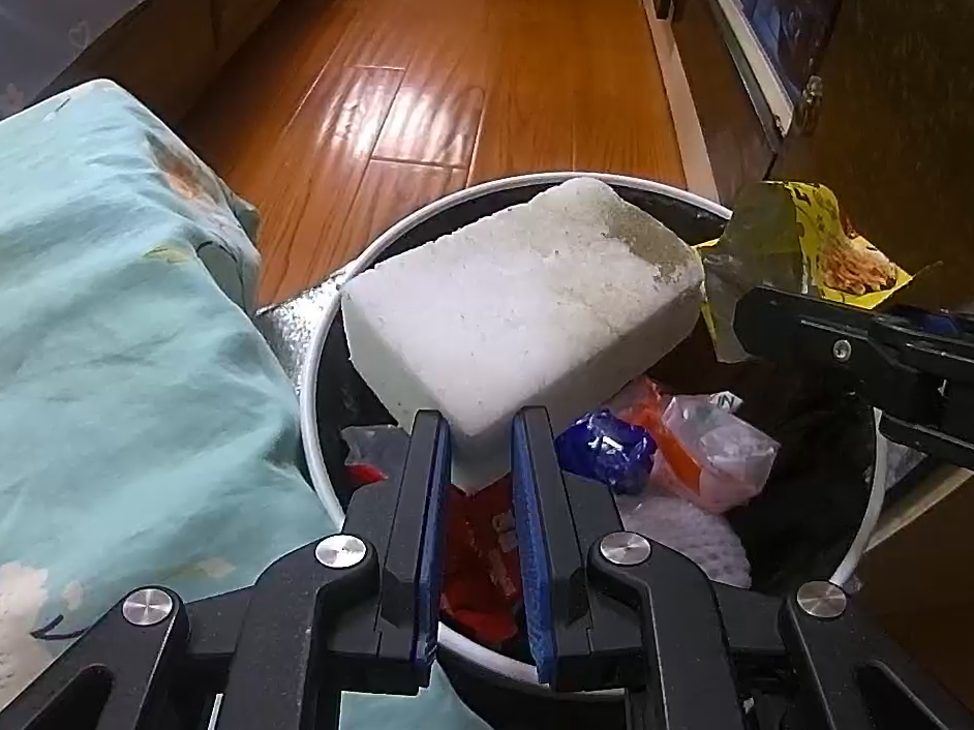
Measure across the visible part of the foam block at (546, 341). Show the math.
Real size ≈ 5.6 cm
Edges: (466, 227), (595, 410)
Size in pixels = √((595 - 466)² + (410 - 227)²) = 224 px
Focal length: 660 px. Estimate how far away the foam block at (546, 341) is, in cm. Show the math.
Distance from the camera = focal length · real size / size in pixels = 660 · 5.6 / 224 = 16.5 cm
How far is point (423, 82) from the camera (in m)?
1.234
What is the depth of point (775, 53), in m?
0.744
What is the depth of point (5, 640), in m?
0.123
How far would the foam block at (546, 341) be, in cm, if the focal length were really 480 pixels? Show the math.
Distance from the camera = focal length · real size / size in pixels = 480 · 5.6 / 224 = 12.0 cm
